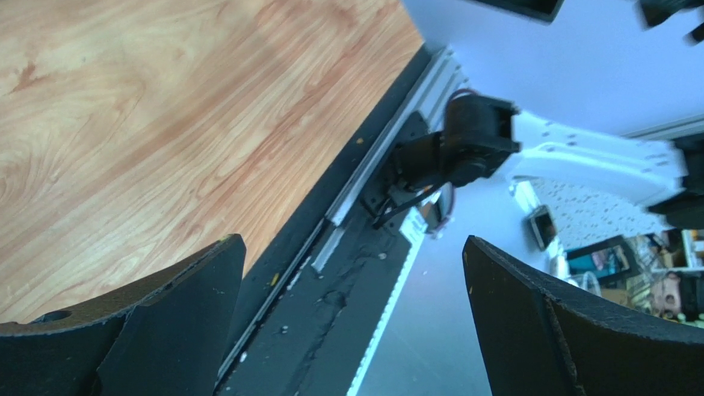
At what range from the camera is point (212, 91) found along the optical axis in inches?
13.62

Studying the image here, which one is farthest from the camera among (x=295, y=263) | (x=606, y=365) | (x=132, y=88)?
(x=295, y=263)

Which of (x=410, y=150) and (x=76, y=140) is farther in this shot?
(x=410, y=150)

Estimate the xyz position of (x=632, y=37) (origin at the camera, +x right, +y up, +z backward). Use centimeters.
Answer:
(41.9, 24.0, -57.4)

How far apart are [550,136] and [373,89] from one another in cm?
22.7

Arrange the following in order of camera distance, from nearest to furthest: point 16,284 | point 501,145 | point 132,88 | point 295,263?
1. point 16,284
2. point 132,88
3. point 295,263
4. point 501,145

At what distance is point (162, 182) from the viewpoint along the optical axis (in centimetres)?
30.0

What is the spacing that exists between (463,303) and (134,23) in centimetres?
51.5

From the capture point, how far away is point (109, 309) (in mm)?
78

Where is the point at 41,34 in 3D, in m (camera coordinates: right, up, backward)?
(-0.209, 0.110, -0.262)

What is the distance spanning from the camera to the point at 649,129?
65.8cm

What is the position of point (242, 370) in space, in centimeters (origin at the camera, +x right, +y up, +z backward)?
(-8.8, -13.9, -31.3)

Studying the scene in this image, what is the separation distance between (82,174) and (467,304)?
50.3cm

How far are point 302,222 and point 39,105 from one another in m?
0.23

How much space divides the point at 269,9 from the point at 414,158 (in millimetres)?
233

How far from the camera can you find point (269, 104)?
39.0cm

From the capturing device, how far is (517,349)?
0.10 metres

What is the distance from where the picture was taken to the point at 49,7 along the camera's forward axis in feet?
0.88

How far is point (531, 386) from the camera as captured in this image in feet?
0.30

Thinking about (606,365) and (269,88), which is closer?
(606,365)

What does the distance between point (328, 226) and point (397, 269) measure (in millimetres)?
112

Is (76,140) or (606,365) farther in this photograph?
(76,140)

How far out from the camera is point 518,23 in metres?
0.63
